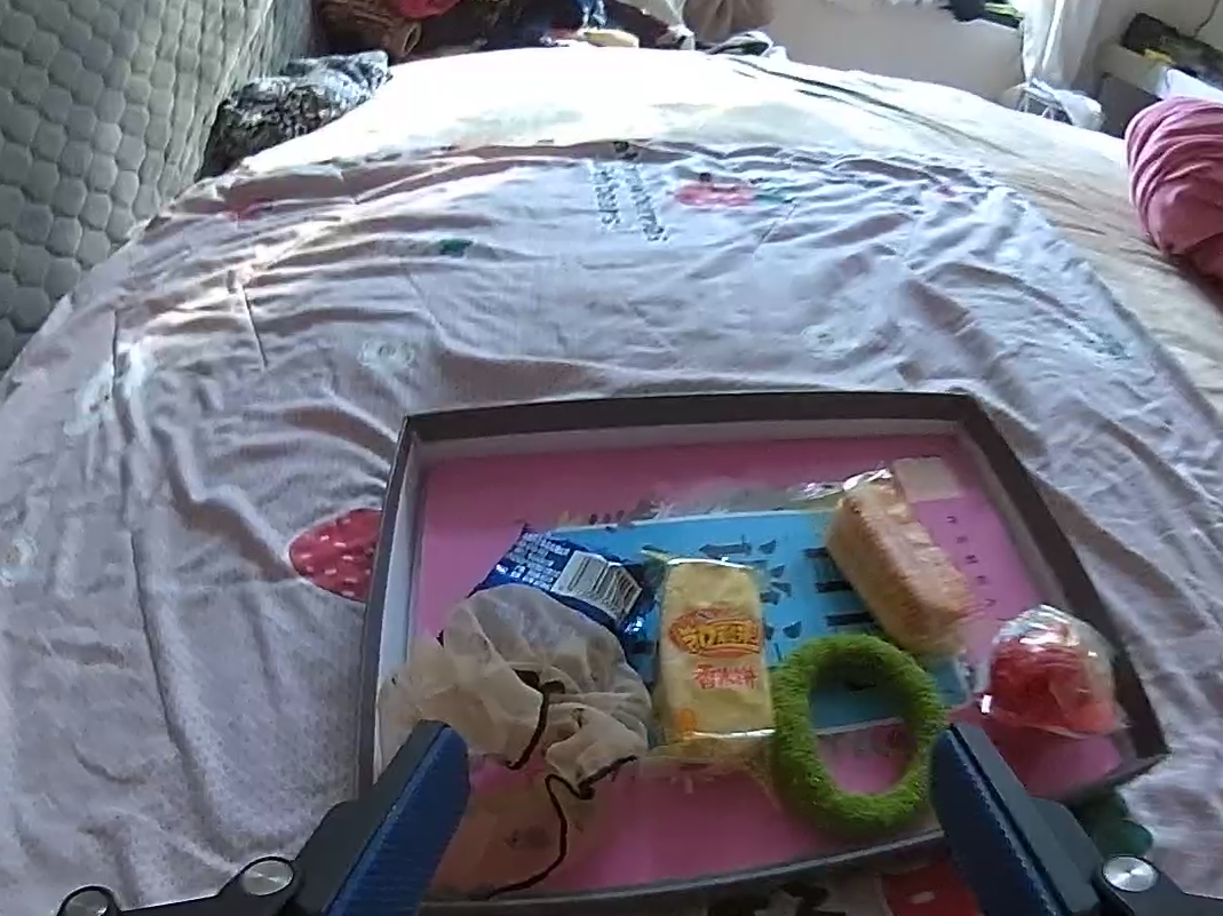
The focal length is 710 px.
Query: To bring the red sweet bag at pixel x=1055, y=674 to the middle of the view, should the image content be dragged right or left?
Result: left
Query: Would pulling the blue snack packet at pixel x=568, y=574 toward the bread packet at pixel x=895, y=559 mean dragging it to the left in the image?
Result: no
Query: Wiping the photo from its left edge toward its right edge, which gets reached sooner, the bread packet at pixel x=895, y=559 or the yellow rice-cake packet at pixel x=709, y=662?
Result: the yellow rice-cake packet
